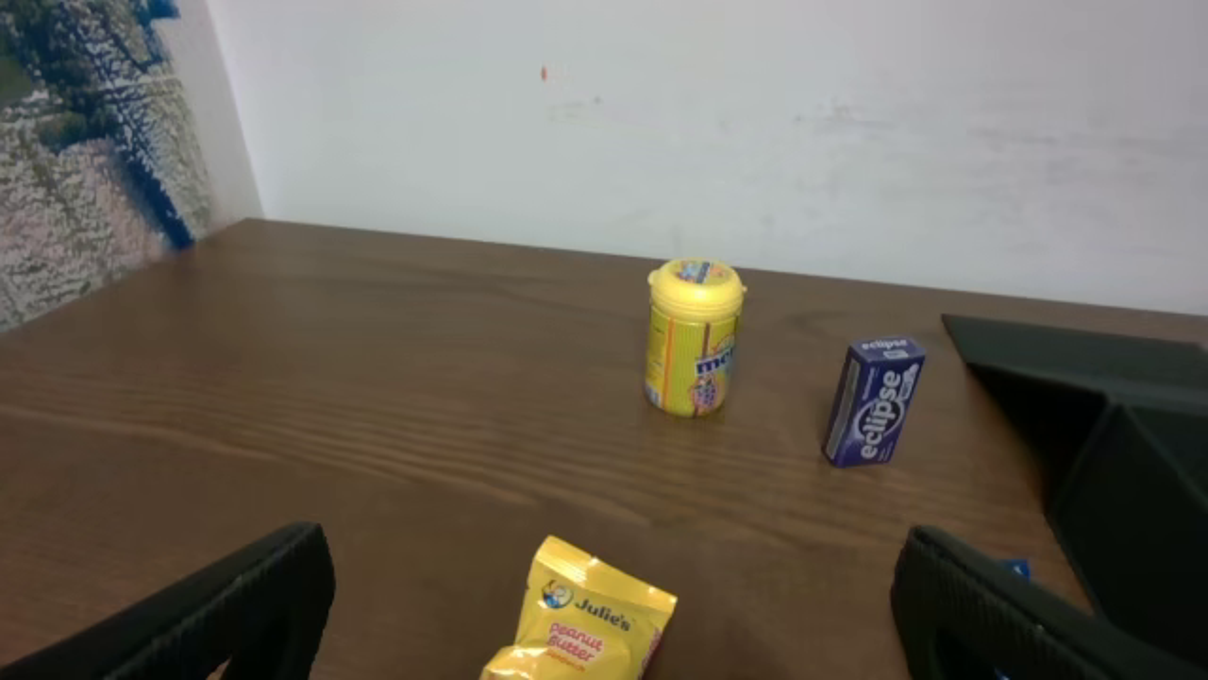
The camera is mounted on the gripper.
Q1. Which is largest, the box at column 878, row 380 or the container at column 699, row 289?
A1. container

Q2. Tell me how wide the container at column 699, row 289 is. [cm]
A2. 5.2

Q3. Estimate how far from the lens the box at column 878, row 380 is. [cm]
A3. 32.8

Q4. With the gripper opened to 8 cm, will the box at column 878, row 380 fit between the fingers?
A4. Yes

